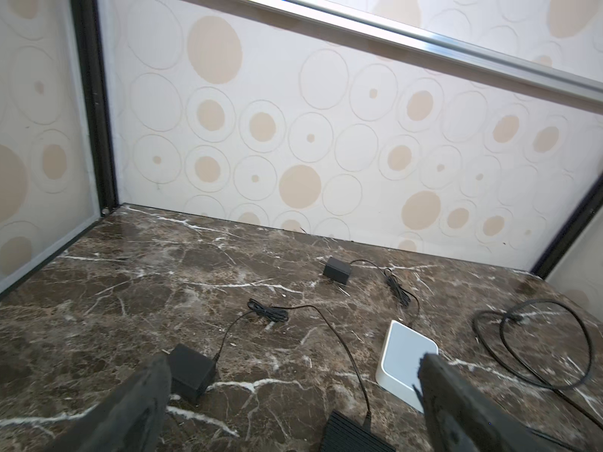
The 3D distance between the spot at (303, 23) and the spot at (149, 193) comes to 0.48 meters.
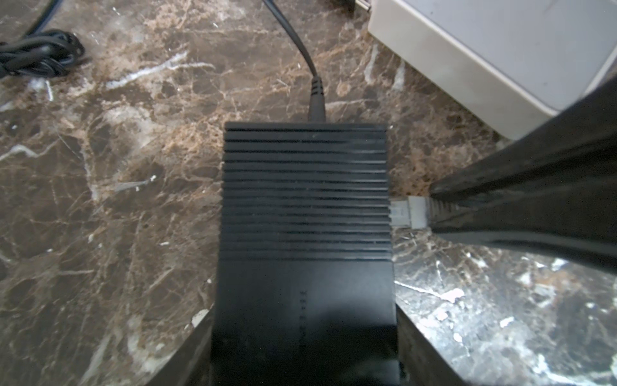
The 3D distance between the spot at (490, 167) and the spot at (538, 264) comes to 0.07 meters.
